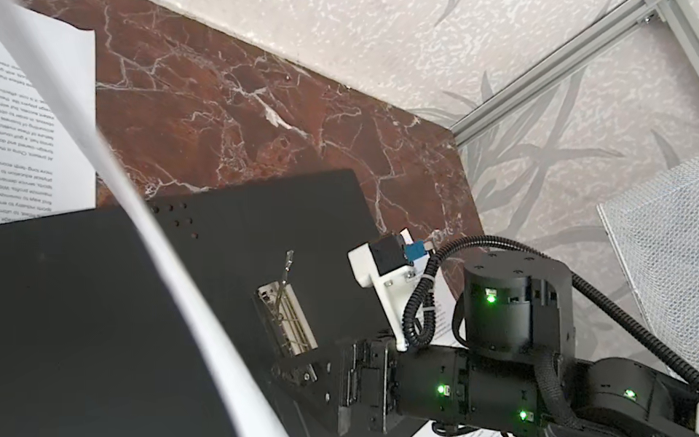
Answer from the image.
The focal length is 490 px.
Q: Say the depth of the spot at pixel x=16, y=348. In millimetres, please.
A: 316mm
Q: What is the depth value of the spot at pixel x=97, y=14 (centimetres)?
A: 48.5cm
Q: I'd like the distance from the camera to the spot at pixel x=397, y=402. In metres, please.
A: 0.382m
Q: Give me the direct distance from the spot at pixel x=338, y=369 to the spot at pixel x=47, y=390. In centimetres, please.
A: 20.4cm
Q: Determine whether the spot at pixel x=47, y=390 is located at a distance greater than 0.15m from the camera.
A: Yes
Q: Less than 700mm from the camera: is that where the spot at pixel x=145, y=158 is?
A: Yes
